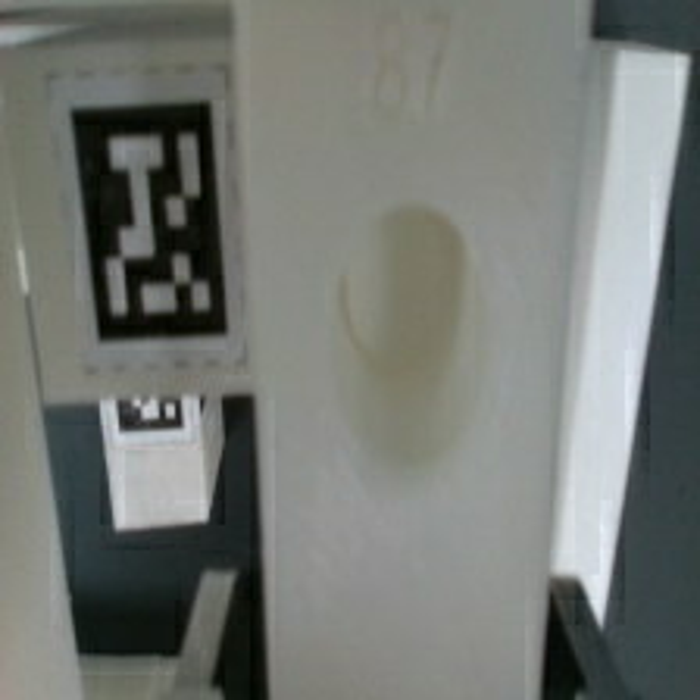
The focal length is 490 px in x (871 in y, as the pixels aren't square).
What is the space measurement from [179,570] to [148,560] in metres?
0.013

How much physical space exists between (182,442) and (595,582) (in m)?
0.147

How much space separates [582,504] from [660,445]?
0.053 metres

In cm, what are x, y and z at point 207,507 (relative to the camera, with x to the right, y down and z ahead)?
(-4.9, 3.1, 16.5)

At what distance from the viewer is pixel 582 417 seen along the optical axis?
0.545 feet

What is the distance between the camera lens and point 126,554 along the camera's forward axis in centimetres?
20.5

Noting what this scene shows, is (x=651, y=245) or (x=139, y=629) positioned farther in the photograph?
(x=139, y=629)

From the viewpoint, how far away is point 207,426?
0.163 m

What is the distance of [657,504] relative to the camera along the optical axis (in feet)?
0.679

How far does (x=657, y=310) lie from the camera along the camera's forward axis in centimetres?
18.8

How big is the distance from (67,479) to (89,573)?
0.083 ft

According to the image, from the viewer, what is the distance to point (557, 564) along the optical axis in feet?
0.585

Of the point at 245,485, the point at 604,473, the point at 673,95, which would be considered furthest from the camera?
the point at 245,485

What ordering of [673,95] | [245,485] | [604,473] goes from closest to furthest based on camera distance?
1. [673,95]
2. [604,473]
3. [245,485]

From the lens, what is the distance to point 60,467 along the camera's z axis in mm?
196

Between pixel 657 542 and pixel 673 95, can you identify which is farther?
pixel 657 542

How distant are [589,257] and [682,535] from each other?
10.5 cm

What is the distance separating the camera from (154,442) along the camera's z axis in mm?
158

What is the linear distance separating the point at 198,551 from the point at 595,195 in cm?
16.7

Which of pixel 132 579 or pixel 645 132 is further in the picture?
pixel 132 579

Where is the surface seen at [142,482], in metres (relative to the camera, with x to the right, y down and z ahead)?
(-0.069, 0.025, 0.161)

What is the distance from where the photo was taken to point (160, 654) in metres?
0.216

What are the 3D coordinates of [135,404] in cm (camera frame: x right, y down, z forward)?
(-6.9, 1.1, 15.5)
